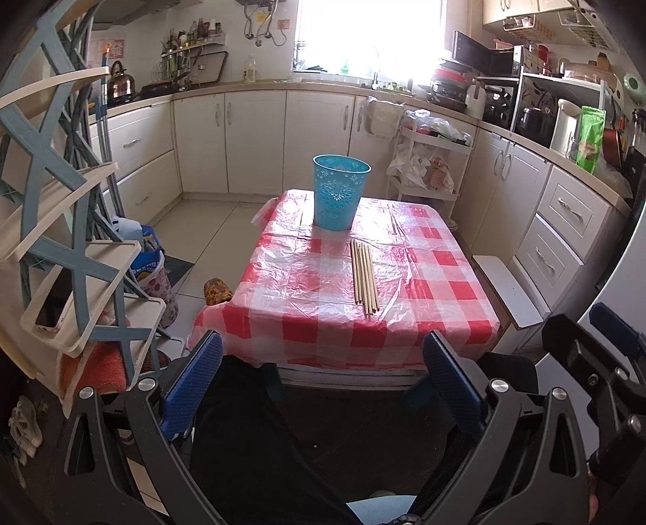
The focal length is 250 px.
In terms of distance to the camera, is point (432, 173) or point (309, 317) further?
point (432, 173)

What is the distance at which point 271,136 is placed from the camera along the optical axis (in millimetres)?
1278

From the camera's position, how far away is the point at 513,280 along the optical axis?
30.58 inches

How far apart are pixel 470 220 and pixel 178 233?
1.687 m

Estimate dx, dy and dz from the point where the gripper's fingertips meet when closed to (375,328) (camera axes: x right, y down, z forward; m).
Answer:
(0.086, 0.069, 0.249)

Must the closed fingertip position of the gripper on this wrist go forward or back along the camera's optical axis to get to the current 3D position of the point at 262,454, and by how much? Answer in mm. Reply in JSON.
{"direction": "forward", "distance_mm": 123}

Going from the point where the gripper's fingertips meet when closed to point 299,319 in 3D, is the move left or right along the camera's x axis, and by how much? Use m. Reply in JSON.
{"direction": "left", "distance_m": 0.034}

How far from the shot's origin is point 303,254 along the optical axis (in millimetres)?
515

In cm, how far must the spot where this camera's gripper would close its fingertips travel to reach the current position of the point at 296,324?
26.2

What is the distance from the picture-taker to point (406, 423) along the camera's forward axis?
60.0 centimetres

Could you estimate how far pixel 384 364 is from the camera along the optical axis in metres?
0.428

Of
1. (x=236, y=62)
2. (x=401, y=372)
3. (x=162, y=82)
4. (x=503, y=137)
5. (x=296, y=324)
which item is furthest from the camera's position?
(x=236, y=62)

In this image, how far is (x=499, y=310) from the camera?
0.748m

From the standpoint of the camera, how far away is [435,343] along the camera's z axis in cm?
9.7

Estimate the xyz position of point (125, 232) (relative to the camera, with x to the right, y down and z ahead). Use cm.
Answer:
(-63.7, -9.9, 62.0)

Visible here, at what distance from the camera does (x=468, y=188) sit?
4.063 feet

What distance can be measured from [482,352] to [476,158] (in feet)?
3.981

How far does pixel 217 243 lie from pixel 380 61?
5.538 feet

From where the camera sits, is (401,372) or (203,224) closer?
(401,372)

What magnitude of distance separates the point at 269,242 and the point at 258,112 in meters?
1.061

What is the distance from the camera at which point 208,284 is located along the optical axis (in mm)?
874

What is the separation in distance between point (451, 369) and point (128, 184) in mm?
1434

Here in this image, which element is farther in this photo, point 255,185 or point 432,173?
point 255,185

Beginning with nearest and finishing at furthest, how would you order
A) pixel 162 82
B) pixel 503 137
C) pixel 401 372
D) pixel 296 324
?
pixel 296 324, pixel 401 372, pixel 503 137, pixel 162 82

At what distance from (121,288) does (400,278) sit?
1.723 feet

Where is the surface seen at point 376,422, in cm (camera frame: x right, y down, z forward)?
(16.0, 46.2, 60.6)

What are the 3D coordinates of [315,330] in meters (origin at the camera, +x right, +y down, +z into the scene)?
(-0.010, 0.107, 0.383)
